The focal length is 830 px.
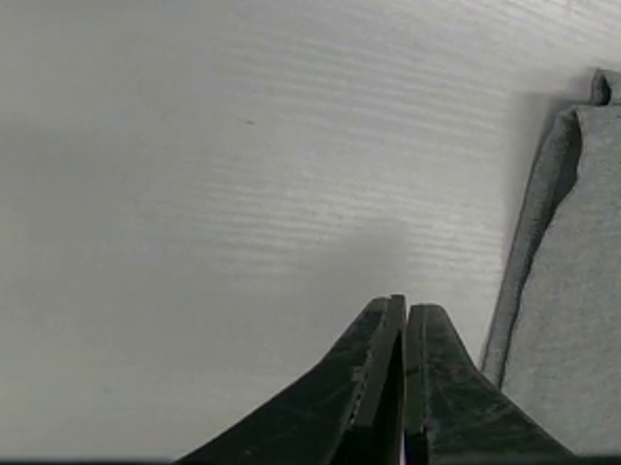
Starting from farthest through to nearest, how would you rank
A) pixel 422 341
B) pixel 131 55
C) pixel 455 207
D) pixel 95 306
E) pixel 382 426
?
pixel 455 207 → pixel 95 306 → pixel 131 55 → pixel 422 341 → pixel 382 426

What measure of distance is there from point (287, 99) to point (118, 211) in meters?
0.06

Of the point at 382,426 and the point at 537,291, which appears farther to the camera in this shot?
the point at 537,291

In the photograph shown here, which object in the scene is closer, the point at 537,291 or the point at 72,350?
the point at 72,350

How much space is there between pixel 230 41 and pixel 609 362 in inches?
7.63

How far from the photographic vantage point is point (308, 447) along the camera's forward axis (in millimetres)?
83

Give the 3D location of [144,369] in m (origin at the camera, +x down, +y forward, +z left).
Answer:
(0.042, 0.261, 0.050)

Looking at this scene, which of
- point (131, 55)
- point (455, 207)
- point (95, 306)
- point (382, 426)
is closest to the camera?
point (382, 426)

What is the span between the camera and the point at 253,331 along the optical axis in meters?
0.27

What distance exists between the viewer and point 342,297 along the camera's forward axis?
272 mm

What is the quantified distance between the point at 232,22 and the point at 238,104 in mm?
23

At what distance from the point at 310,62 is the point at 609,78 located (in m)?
0.10

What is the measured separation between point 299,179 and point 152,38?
0.06 meters

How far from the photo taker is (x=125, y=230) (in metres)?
0.24

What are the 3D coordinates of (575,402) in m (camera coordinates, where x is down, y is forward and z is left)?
(0.068, 0.318, -0.106)

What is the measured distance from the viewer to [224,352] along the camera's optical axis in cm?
26.7

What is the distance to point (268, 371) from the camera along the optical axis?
0.27 m

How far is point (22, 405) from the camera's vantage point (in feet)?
0.84

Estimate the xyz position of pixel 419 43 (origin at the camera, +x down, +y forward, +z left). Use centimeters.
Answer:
(-5.7, 24.7, -3.3)

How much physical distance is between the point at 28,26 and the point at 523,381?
20.5 centimetres

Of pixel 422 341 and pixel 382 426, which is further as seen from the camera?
pixel 422 341

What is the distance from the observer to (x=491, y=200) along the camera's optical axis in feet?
0.90

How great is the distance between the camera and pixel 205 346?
0.26 meters
